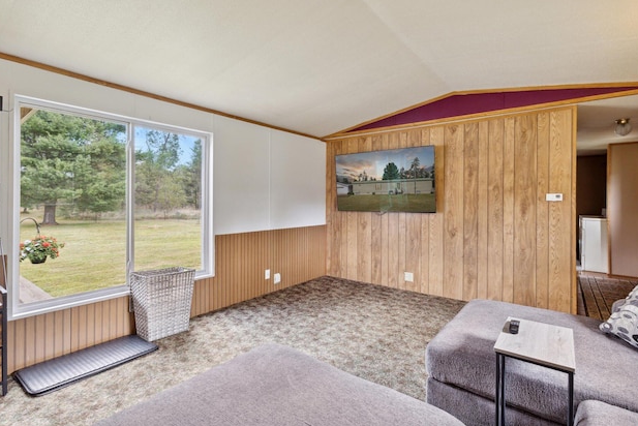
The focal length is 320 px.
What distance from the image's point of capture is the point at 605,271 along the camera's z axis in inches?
203

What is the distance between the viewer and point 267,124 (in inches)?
162

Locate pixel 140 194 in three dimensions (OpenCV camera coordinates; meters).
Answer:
(-1.68, -0.17, 3.02)

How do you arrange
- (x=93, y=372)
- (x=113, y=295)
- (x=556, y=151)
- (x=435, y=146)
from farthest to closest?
1. (x=435, y=146)
2. (x=556, y=151)
3. (x=113, y=295)
4. (x=93, y=372)

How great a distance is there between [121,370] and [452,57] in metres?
3.60

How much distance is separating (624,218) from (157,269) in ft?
21.6

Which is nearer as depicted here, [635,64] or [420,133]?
[635,64]

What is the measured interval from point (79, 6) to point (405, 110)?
346 centimetres

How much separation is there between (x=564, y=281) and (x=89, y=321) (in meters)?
4.48

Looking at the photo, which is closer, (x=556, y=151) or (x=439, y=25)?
(x=439, y=25)

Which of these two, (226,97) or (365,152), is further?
(365,152)

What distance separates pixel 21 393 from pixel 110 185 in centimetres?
159

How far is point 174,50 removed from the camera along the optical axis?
92.7 inches

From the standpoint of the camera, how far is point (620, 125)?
149 inches

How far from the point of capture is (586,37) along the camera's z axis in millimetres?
2205

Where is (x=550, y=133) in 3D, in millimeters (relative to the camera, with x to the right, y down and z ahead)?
(2439, -833, 3350)

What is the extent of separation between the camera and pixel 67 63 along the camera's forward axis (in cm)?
238

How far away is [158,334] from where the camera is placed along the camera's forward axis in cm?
280

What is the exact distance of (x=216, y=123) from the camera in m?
3.54

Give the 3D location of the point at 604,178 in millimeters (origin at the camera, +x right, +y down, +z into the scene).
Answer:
(6014, -730, 6695)

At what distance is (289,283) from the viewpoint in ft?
14.9

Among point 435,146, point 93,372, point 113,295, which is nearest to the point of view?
point 93,372

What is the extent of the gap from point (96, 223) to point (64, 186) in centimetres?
38
